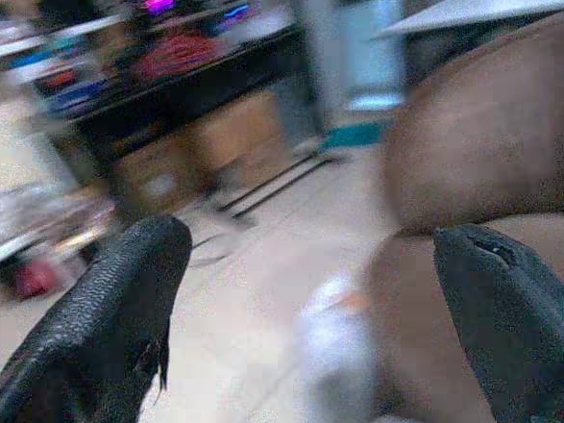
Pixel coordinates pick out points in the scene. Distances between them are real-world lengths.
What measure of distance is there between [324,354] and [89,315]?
618mm

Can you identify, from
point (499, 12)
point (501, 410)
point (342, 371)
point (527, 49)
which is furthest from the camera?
point (499, 12)

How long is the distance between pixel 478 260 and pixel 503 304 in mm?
10

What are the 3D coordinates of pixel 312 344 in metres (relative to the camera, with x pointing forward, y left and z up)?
(0.657, -0.051, -0.224)

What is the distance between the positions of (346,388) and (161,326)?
25.36 inches

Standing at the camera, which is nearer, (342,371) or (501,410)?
(501,410)

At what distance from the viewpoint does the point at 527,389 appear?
2.65 inches

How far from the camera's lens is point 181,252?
3.72 inches

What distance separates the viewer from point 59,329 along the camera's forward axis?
0.193 ft

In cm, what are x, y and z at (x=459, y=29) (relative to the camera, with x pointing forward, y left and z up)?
(92.0, -42.1, 43.2)

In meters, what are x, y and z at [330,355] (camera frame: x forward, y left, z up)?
(0.632, -0.077, -0.233)

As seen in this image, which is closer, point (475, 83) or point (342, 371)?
point (342, 371)

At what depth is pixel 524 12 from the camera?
0.842m

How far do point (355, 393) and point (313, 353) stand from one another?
0.360ft

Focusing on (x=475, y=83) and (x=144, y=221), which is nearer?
(x=144, y=221)

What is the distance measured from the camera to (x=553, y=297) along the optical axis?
65 mm

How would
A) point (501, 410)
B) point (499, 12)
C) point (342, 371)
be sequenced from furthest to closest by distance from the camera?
point (499, 12)
point (342, 371)
point (501, 410)

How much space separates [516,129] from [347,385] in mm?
572

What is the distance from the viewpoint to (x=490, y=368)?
0.078 metres

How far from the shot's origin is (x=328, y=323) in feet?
2.310

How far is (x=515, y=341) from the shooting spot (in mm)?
70

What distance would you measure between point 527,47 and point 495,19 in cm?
16.6

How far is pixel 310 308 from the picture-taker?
29.66 inches
